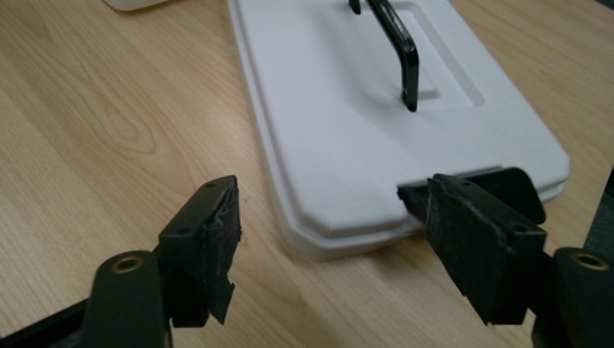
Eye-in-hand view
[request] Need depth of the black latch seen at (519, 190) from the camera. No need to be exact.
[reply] 6 inches
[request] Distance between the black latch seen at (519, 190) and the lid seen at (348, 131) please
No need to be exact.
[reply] 4 inches
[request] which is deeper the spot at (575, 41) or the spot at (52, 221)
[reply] the spot at (575, 41)
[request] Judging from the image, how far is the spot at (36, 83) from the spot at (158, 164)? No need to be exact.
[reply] 4 inches
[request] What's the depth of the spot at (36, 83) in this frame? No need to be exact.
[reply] 8 inches
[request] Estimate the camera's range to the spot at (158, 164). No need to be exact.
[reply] 7 inches
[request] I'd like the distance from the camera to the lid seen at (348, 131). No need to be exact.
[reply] 7 inches
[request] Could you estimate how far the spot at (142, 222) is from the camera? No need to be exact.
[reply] 6 inches
